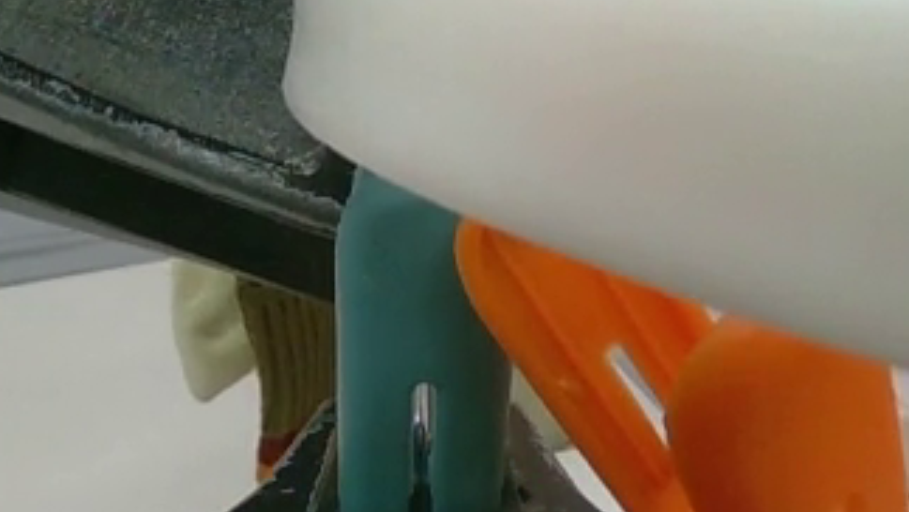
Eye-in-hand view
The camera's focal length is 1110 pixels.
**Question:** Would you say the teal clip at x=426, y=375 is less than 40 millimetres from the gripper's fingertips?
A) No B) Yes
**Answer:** A

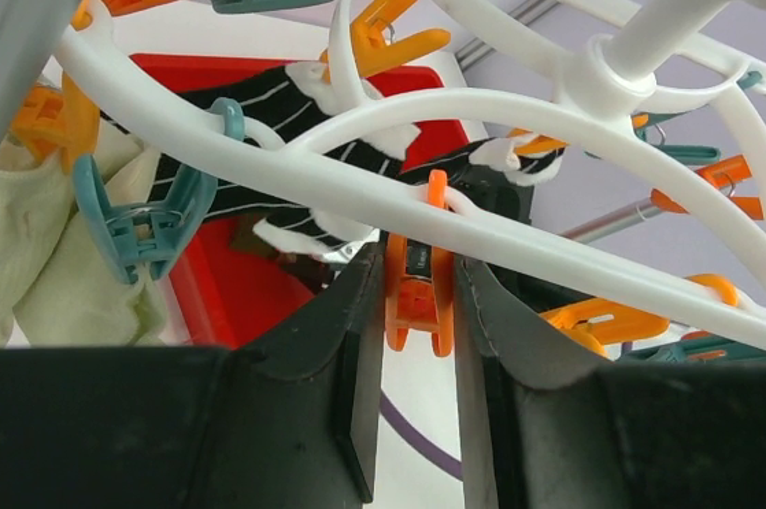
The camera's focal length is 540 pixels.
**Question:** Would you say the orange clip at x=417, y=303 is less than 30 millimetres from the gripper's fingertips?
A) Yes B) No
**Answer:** A

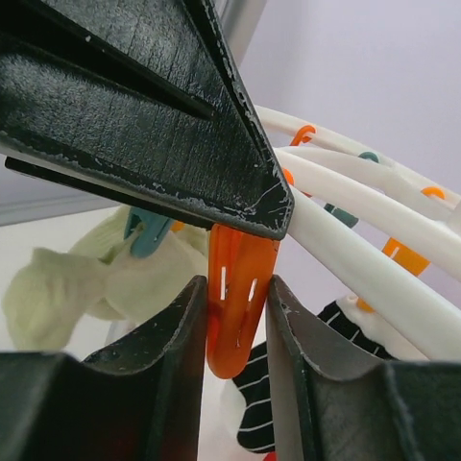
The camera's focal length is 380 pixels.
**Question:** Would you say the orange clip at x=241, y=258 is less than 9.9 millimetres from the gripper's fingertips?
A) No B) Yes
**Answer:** A

